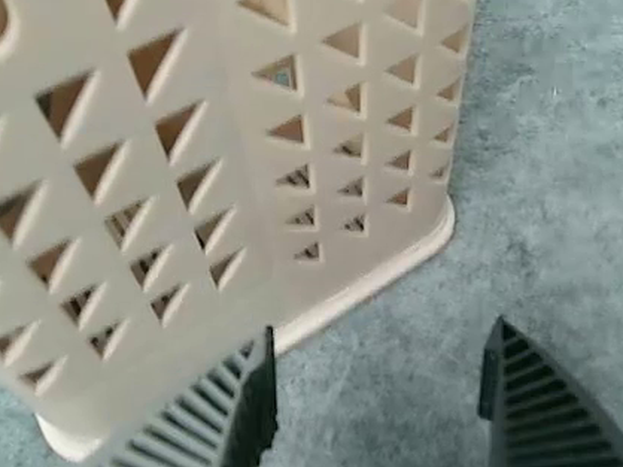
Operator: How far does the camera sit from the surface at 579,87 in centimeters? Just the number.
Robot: 23.4
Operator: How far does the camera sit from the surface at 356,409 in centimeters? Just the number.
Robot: 17.8
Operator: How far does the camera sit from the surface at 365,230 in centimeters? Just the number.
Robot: 17.7
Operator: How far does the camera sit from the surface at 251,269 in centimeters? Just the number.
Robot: 15.9
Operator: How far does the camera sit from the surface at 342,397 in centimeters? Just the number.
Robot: 18.1
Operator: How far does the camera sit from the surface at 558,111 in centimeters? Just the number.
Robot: 22.9
